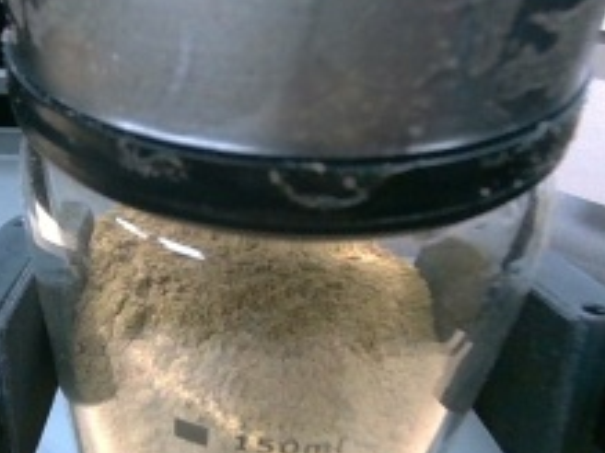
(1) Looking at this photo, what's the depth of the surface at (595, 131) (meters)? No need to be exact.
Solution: Roughly 1.41 meters.
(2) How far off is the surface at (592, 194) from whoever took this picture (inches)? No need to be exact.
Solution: Somewhere near 59 inches.
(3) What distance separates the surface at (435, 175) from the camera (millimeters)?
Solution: Its depth is about 49 millimeters.
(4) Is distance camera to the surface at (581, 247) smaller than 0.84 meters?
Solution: No
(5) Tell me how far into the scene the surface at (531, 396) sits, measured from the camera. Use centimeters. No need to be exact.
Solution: That's 8 centimeters.
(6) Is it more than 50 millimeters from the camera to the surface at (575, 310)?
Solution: Yes
